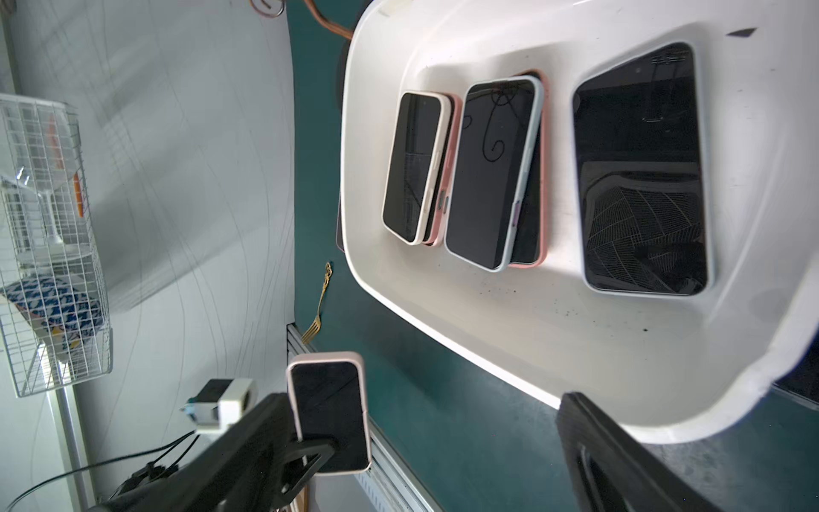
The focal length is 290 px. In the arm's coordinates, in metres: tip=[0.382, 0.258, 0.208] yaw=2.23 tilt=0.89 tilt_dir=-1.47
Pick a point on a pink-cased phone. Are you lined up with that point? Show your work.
Pink-cased phone: at (436, 235)
Going straight down, the gripper lands at: (594, 312)
Offset right in the image ≈ -0.152 m
Offset up in the image ≈ 0.056 m
Image right, in the arm's axes = (cos(yaw), sin(yaw)) = (cos(2.23), sin(2.23)) = (-0.612, 0.790)
Image up, in the arm's axes = (-sin(yaw), cos(yaw)) = (-0.790, -0.612)
Move = offset right × image right + offset up × image up = -0.152 × (-0.612, 0.790) + 0.056 × (-0.790, -0.612) = (0.049, -0.154) m
New position = tip + move = (0.382, 0.258) + (0.049, -0.154) = (0.431, 0.104) m
Length of the move = √(0.049² + (-0.154)²) = 0.162 m
Lined up (within 0.02 m)? 0.162 ≥ 0.02, so no
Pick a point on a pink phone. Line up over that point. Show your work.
Pink phone: at (325, 376)
Going straight down, the gripper lands at: (594, 312)
Offset right in the image ≈ -0.207 m
Offset up in the image ≈ -0.080 m
Image right, in the arm's axes = (cos(yaw), sin(yaw)) = (cos(2.23), sin(2.23)) = (-0.612, 0.790)
Image up, in the arm's axes = (-sin(yaw), cos(yaw)) = (-0.790, -0.612)
Move = offset right × image right + offset up × image up = -0.207 × (-0.612, 0.790) + (-0.080) × (-0.790, -0.612) = (0.190, -0.115) m
New position = tip + move = (0.382, 0.258) + (0.190, -0.115) = (0.572, 0.143) m
Length of the move = √(0.190² + (-0.115)²) = 0.222 m
Lined up to begin with (within 0.02 m)? 0.222 ≥ 0.02, so no
